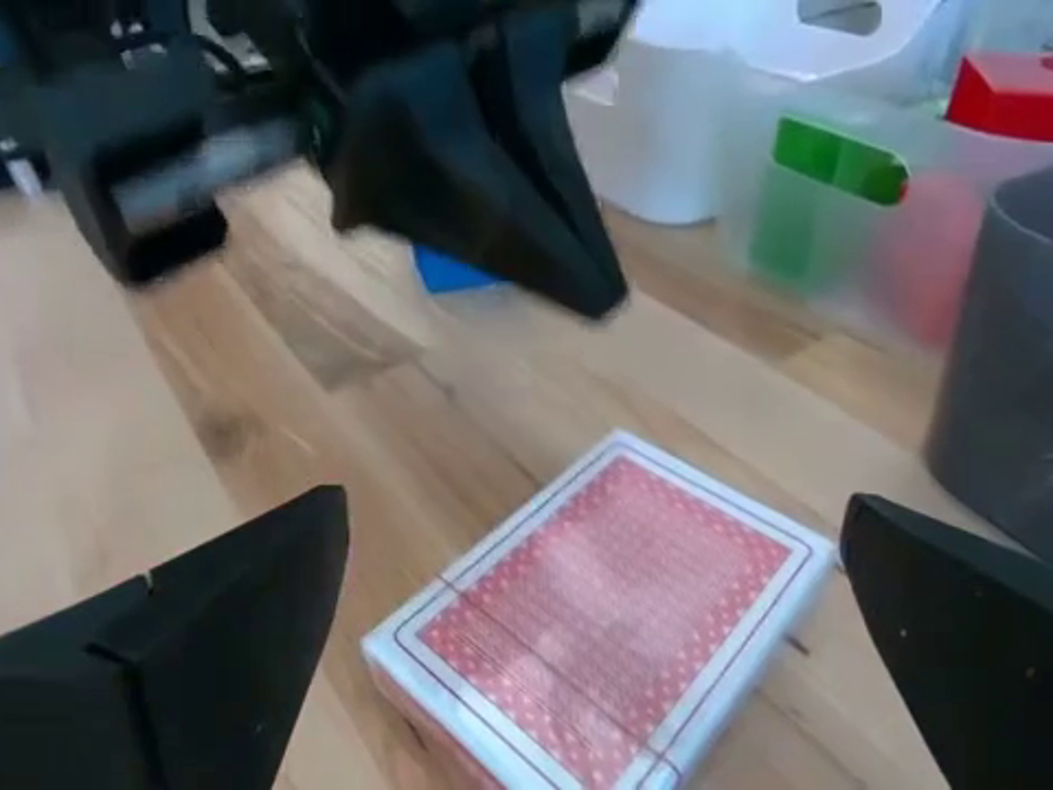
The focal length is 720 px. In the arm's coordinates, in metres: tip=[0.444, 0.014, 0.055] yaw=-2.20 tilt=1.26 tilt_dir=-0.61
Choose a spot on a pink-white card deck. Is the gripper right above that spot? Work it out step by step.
Pink-white card deck: at (597, 604)
Where the gripper would land: (600, 697)
Error right in the picture ≈ 0.001 m
Error up in the picture ≈ 0.022 m
Picture right, in the arm's axes = (cos(yaw), sin(yaw)) = (cos(-2.20), sin(-2.20)) = (-0.589, -0.808)
Picture up, in the arm's axes = (-sin(yaw), cos(yaw)) = (0.808, -0.589)
Move = error right × picture right + error up × picture up = 0.001 × (-0.589, -0.808) + 0.022 × (0.808, -0.589) = (0.017, -0.014) m
New position = tip + move = (0.444, 0.014) + (0.017, -0.014) = (0.461, 0.000) m
Distance to move = √(0.017² + (-0.014)²) = 0.022 m
Lined up (within 0.02 m)? 0.022 ≥ 0.02, so no
